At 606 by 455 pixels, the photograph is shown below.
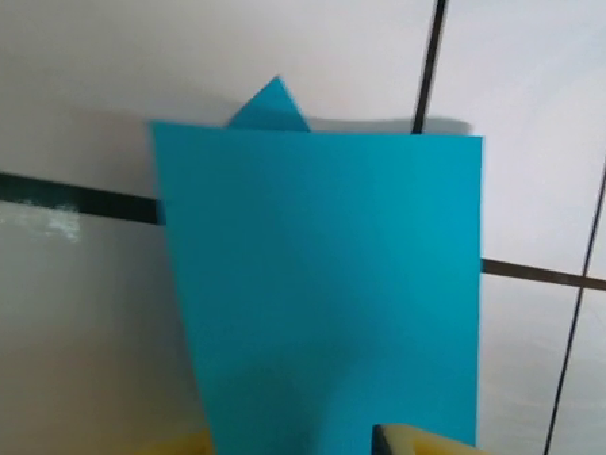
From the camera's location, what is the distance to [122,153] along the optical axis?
3.26 inches

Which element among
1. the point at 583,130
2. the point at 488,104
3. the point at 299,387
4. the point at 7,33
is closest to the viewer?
the point at 7,33

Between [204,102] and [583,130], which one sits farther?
[583,130]

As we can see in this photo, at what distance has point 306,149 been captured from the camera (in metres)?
0.095

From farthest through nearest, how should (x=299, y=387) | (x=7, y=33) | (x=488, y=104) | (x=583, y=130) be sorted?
(x=583, y=130), (x=488, y=104), (x=299, y=387), (x=7, y=33)

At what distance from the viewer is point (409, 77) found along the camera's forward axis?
11.9cm

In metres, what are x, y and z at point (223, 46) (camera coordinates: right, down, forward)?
(-0.013, -0.030, 0.091)

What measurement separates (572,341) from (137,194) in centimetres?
16.6

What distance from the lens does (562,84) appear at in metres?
0.159

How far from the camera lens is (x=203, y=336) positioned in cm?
8.4

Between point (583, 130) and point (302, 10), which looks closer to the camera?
point (302, 10)

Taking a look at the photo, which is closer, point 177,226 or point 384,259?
point 177,226

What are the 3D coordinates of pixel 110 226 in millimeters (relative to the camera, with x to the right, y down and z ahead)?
(-30, 0, 83)

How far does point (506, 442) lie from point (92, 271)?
14.4cm

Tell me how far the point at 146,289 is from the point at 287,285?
2.3 centimetres

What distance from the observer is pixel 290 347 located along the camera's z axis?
93 mm

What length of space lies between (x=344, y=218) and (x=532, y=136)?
8.1cm

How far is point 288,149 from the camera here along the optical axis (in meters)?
0.093

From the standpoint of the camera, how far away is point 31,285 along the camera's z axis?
77 millimetres

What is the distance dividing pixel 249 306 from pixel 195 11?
0.158 ft

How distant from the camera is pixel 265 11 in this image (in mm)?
95

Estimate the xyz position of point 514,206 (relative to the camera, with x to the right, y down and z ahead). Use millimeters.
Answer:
(60, -6, 152)

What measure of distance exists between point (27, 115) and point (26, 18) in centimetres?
1.3
